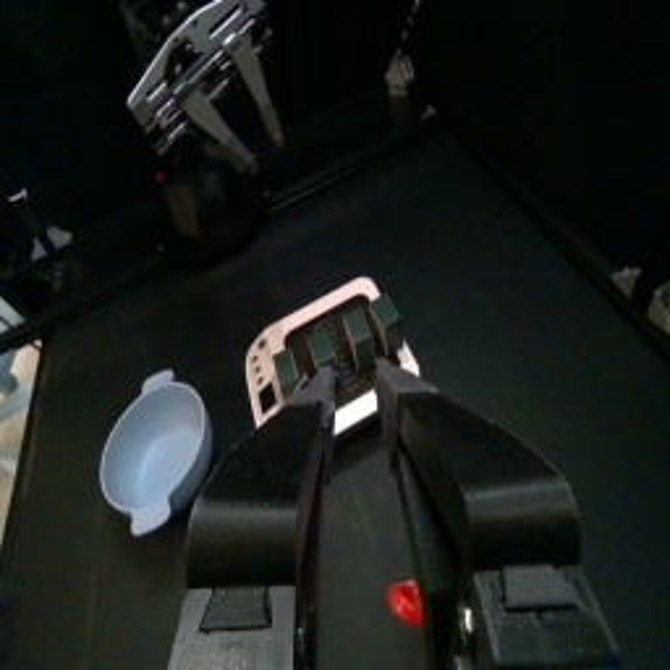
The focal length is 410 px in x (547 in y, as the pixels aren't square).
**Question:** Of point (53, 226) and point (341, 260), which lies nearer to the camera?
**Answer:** Point (341, 260).

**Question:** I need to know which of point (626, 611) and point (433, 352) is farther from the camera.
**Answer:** Point (433, 352).

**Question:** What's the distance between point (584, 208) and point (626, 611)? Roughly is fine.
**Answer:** 309 mm.

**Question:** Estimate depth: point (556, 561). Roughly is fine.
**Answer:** 71 mm.

